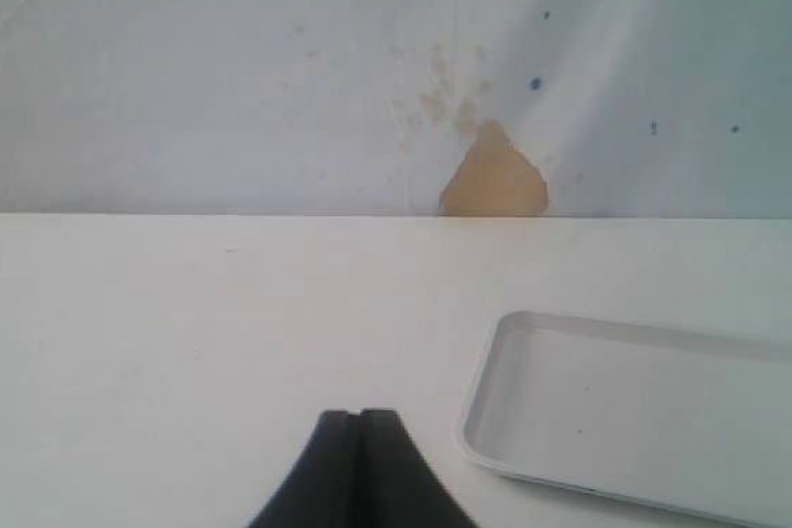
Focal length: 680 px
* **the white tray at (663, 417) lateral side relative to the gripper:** Right.
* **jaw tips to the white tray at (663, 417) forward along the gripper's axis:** 25.9 cm.
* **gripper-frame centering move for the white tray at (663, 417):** Right 19.2 cm, then down 16.2 cm.
